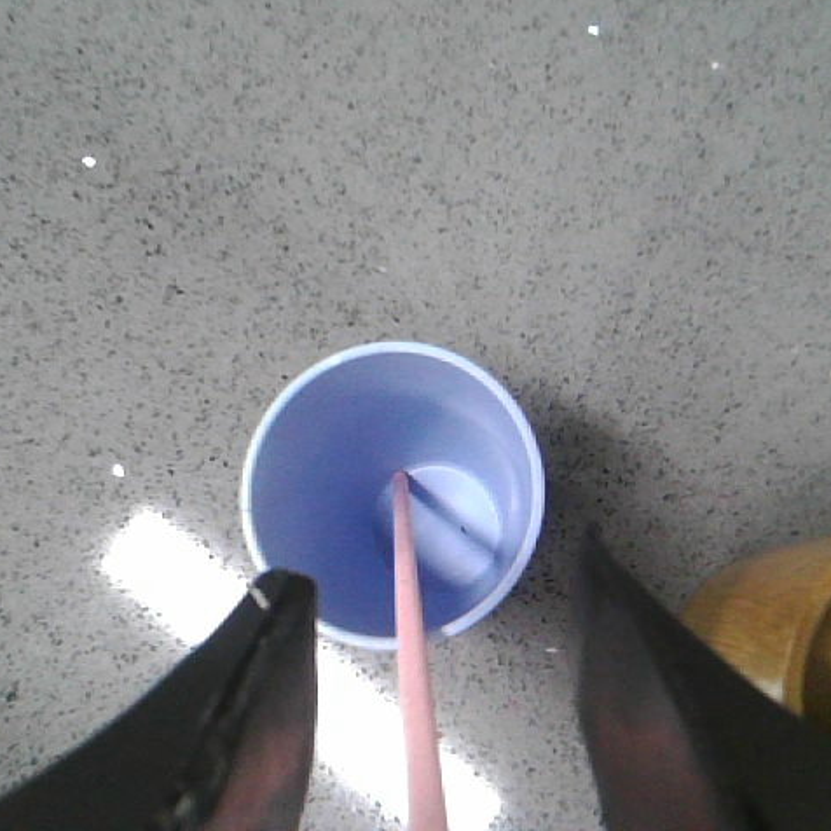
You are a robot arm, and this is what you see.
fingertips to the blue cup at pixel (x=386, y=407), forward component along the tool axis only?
roughly 14.7 centimetres
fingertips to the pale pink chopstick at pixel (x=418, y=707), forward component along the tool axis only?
roughly 3.3 centimetres
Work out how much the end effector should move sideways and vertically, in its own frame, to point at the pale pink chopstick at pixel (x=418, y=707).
0.4 centimetres left, 4.1 centimetres down
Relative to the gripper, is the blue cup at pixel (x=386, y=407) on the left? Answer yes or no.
yes
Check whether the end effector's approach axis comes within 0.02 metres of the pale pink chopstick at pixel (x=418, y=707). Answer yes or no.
no
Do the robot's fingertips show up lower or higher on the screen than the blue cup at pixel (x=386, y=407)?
lower
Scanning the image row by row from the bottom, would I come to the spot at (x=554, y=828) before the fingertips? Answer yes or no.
yes
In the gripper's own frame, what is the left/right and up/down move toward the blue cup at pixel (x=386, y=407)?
1.5 centimetres left, 2.6 centimetres down
